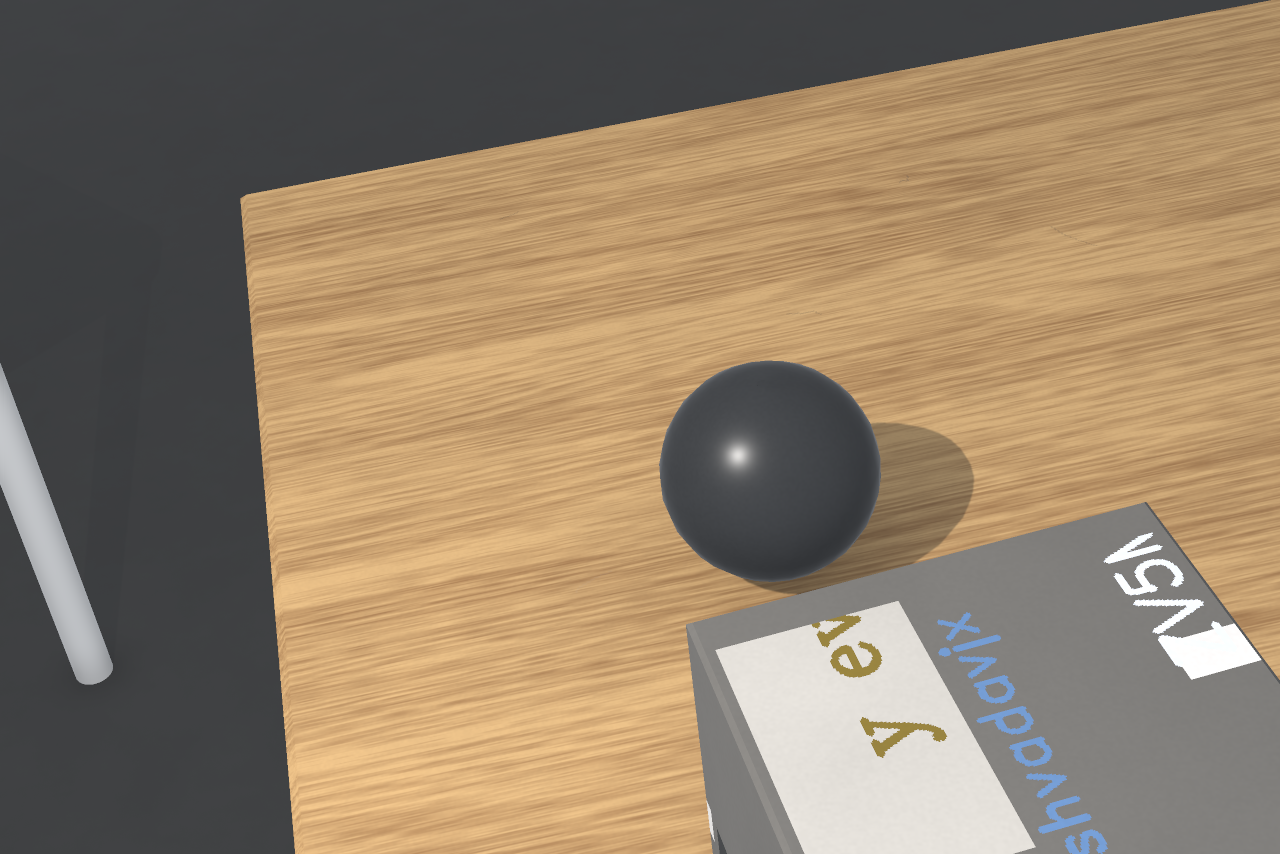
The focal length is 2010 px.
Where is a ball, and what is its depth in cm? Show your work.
Position in the image: (770, 470)
Opposite edges: (660, 471), (880, 471)
Span in pixels = 880 − 660 = 220 px
Real span ≈ 4.2 cm
Distance from the camera = focal length × real span / span in pixels = 2010 × 4.2 / 220 = 38.4 cm
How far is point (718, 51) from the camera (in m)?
2.15
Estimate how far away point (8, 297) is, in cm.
191.2
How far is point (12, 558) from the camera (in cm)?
161.2
